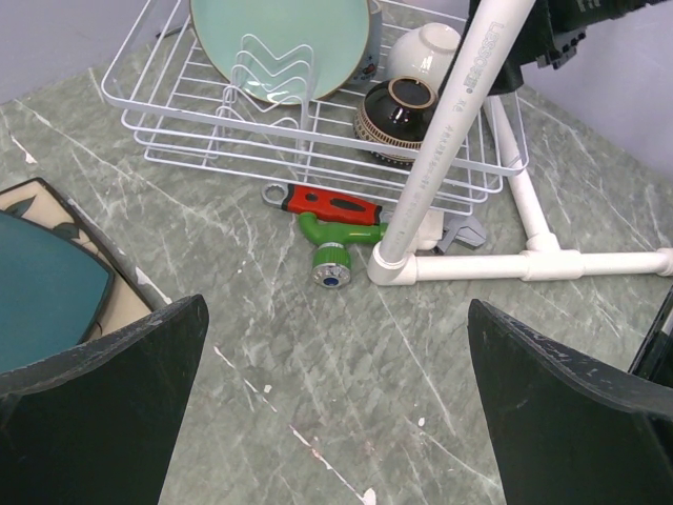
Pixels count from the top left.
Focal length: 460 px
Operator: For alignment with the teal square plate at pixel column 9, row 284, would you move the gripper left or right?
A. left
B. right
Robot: A.
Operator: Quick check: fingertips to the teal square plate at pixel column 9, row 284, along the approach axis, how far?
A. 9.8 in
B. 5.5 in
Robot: B.
